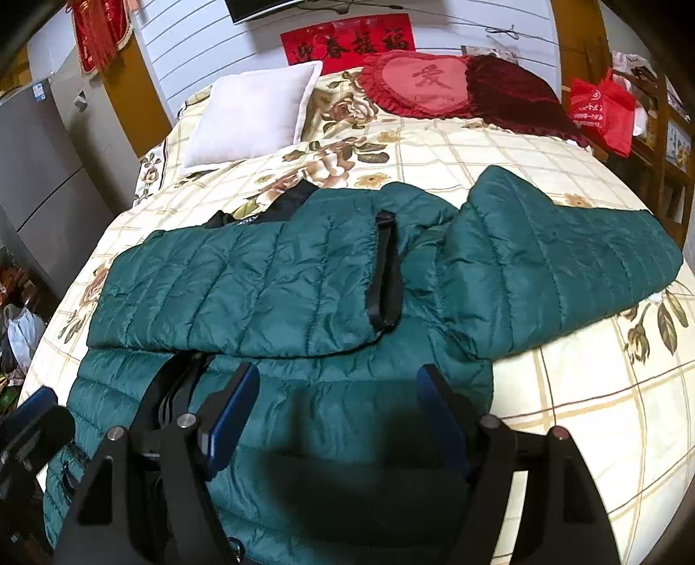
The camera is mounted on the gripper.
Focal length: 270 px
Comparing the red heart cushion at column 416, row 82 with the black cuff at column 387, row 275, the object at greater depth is the red heart cushion.
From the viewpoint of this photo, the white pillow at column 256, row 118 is 0.592 m away.
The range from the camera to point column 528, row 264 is 0.141 m.
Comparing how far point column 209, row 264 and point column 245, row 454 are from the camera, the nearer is point column 245, row 454.
